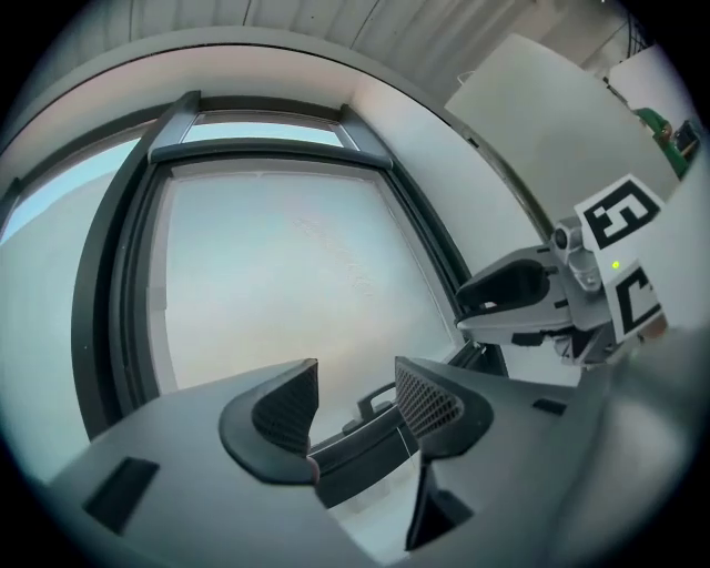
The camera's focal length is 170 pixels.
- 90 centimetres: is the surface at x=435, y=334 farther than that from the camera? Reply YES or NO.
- NO
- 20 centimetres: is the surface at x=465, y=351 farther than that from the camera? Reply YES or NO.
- YES
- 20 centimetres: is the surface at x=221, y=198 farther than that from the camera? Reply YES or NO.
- YES
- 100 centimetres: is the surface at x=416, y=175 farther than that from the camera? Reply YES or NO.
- NO
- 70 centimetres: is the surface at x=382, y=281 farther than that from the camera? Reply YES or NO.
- NO
